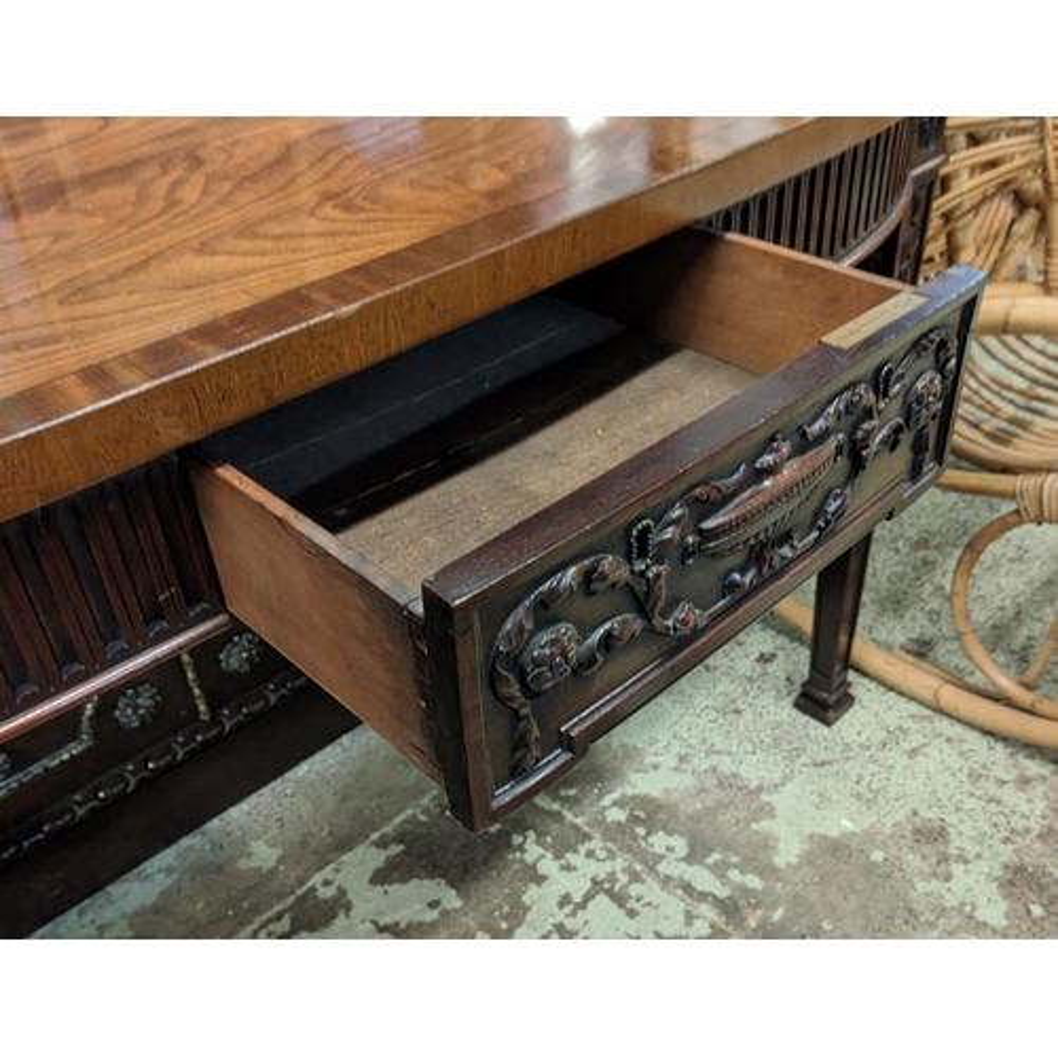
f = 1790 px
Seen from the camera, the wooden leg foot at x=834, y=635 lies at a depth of 1783 mm.
